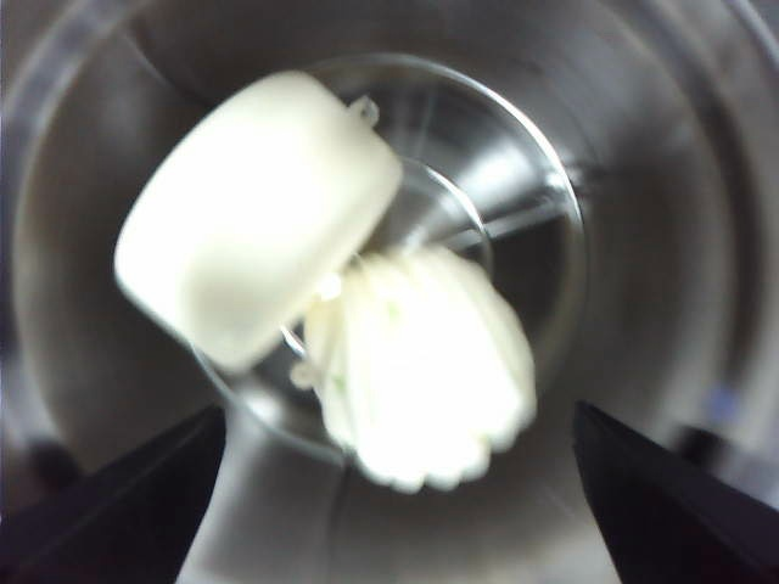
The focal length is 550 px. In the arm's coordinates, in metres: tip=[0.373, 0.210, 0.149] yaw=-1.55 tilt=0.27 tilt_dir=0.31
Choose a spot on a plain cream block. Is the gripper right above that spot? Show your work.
Plain cream block: pixel (257, 213)
Going straight down, the gripper lands at: (409, 389)
Offset right in the picture ≈ -0.039 m
Offset up in the picture ≈ 0.047 m
Picture right, in the arm's axes = (cos(yaw), sin(yaw)) = (cos(-1.55), sin(-1.55)) = (0.021, -1.000)
Picture up, in the arm's axes = (-sin(yaw), cos(yaw)) = (1.000, 0.021)
Move = offset right × picture right + offset up × picture up = -0.039 × (0.021, -1.000) + 0.047 × (1.000, 0.021) = (0.046, 0.040) m
Target = tip + move = (0.373, 0.210) + (0.046, 0.040) = (0.419, 0.250) m
Length of the move = √(0.046² + 0.040²) = 0.061 m
Lined up (within 0.02 m)? 0.061 ≥ 0.02, so no
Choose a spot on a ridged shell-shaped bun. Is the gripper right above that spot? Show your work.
Ridged shell-shaped bun: pixel (420, 366)
Going straight down, the gripper lands at: (409, 389)
Offset right in the picture ≈ 0.002 m
Offset up in the picture ≈ 0.006 m
Picture right, in the arm's axes = (cos(yaw), sin(yaw)) = (cos(-1.55), sin(-1.55)) = (0.021, -1.000)
Picture up, in the arm's axes = (-sin(yaw), cos(yaw)) = (1.000, 0.021)
Move = offset right × picture right + offset up × picture up = 0.002 × (0.021, -1.000) + 0.006 × (1.000, 0.021) = (0.006, -0.002) m
Target = tip + move = (0.373, 0.210) + (0.006, -0.002) = (0.379, 0.208) m
Length of the move = √(0.006² + (-0.002)²) = 0.006 m
Lined up (within 0.02 m)? 0.006 < 0.02, so yes
